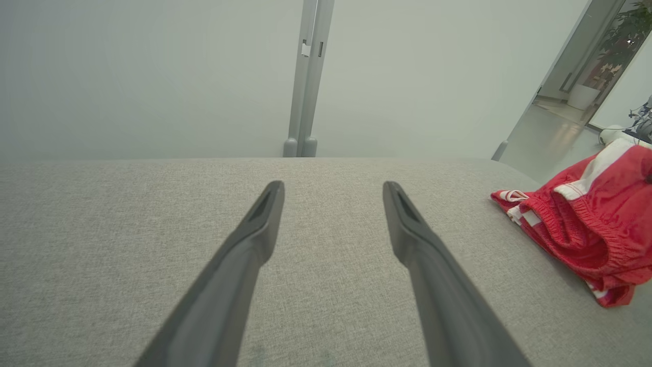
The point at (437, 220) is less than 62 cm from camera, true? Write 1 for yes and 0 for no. 1
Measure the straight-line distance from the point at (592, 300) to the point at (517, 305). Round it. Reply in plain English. ~11 cm
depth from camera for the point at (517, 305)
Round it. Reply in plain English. Approximately 23 cm.
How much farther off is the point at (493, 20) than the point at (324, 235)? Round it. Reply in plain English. Roughly 40 cm.
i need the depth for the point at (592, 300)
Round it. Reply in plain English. 26 cm.
